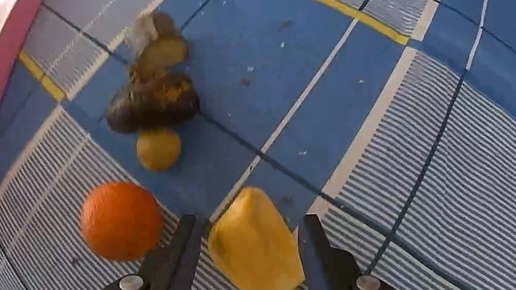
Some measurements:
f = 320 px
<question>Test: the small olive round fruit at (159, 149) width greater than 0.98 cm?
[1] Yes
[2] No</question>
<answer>1</answer>
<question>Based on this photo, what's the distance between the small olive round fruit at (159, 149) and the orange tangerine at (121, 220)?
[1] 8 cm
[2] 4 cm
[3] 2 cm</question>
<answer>2</answer>
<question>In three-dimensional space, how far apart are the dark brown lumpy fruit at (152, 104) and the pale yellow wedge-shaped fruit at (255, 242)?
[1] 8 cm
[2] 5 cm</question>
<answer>1</answer>
